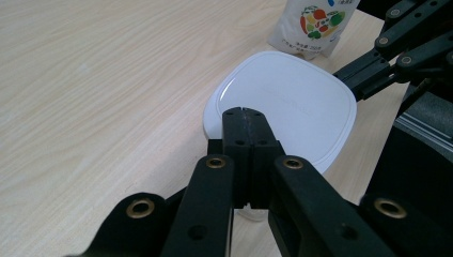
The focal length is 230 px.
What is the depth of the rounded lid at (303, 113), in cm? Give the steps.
Real size ≈ 7.3 cm
Endpoints: (217, 87), (351, 128)
Apparent size = √((351 - 217)² + (128 - 87)²) = 140 px
Distance from the camera = focal length × real size / apparent size = 230 × 7.3 / 140 = 12.0 cm
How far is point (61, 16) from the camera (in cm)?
34.0
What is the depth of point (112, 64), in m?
0.296
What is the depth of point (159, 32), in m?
0.341
